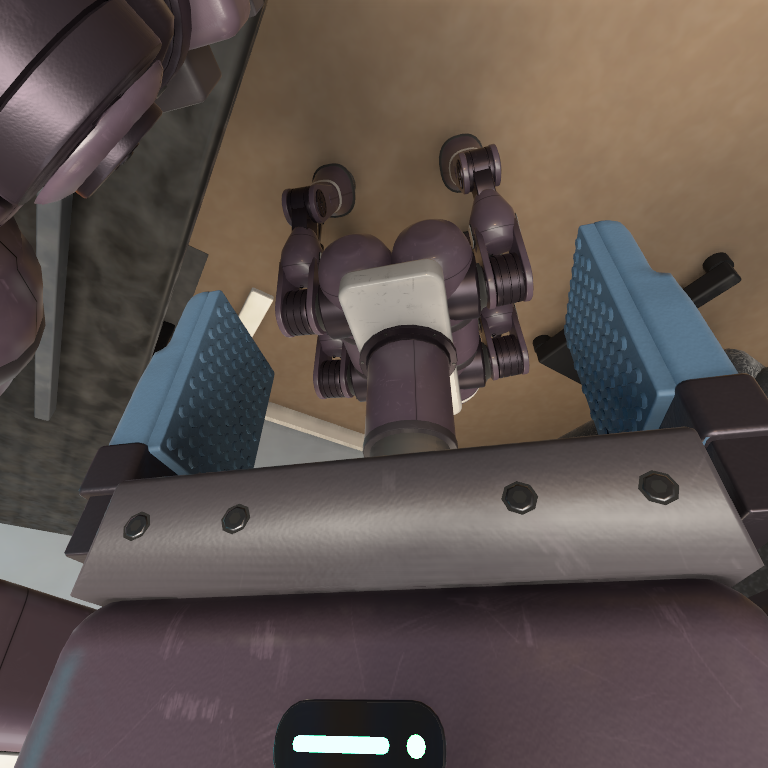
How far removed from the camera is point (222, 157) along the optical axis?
1.16 metres

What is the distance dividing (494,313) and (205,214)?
892 mm

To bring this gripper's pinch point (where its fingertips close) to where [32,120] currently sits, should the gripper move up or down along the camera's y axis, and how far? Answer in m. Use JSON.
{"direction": "up", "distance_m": 0.046}

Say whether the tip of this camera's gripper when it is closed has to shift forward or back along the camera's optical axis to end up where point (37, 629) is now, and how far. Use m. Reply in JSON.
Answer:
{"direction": "forward", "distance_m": 0.211}

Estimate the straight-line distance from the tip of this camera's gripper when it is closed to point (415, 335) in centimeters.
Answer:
69.1

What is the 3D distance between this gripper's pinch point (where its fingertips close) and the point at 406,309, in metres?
0.67

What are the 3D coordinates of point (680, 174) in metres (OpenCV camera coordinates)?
(0.792, -0.559, 1.172)

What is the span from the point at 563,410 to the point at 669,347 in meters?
2.10

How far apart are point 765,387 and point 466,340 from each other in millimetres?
664

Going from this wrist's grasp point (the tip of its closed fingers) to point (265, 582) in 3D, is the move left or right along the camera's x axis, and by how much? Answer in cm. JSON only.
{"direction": "left", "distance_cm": 2.1}

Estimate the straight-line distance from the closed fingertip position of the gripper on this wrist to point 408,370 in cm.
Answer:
63.9

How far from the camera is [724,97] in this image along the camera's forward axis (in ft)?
3.38

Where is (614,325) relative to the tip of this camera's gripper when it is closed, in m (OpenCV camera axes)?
(0.043, 0.009, -0.039)

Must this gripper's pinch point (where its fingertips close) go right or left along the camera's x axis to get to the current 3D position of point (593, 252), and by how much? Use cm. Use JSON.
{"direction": "right", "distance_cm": 4.3}

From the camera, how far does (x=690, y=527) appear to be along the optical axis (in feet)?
0.18

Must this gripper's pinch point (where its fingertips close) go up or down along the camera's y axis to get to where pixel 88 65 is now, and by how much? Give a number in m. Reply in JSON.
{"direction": "up", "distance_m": 0.061}

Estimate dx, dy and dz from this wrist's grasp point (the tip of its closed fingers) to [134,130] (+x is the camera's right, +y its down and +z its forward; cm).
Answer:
(-8.1, -5.7, 0.5)

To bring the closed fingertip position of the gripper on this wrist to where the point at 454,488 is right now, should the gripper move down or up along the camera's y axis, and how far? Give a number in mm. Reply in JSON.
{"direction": "down", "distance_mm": 37}

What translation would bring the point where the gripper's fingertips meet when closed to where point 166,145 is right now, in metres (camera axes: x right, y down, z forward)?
(-0.210, -0.204, 0.285)

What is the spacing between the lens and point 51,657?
1.112ft
